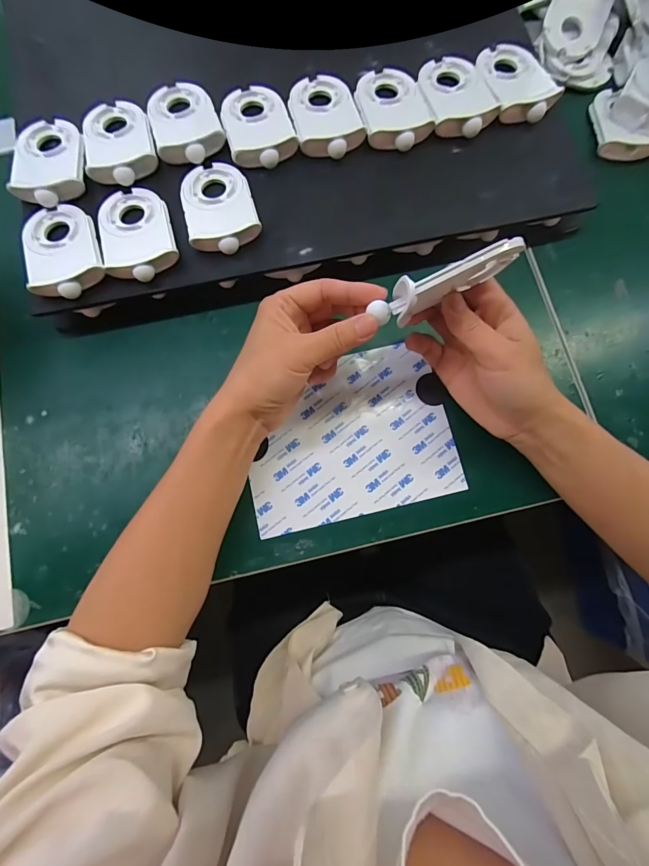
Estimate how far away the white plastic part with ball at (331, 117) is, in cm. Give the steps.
Endpoints: (315, 77), (340, 159)
True size ≈ 7.5 cm
Apparent size = sqrt((340 - 315)^2 + (159 - 77)^2) = 86 px
Focal length ≈ 380 px
Distance from the camera = focal length * true size / apparent size = 380 * 7.5 / 86 = 33.1 cm
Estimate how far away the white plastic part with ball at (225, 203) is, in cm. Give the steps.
Endpoints: (225, 163), (225, 255)
True size ≈ 7.7 cm
Apparent size = 255 - 163 = 92 px
Distance from the camera = focal length * true size / apparent size = 380 * 7.7 / 92 = 31.8 cm
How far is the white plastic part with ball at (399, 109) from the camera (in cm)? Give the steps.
Endpoints: (383, 69), (409, 150)
True size ≈ 7.5 cm
Apparent size = sqrt((409 - 383)^2 + (150 - 69)^2) = 85 px
Distance from the camera = focal length * true size / apparent size = 380 * 7.5 / 85 = 33.5 cm
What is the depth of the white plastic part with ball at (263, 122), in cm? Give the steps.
Endpoints: (258, 86), (258, 168)
True size ≈ 7.1 cm
Apparent size = 168 - 86 = 82 px
Distance from the camera = focal length * true size / apparent size = 380 * 7.1 / 82 = 32.9 cm
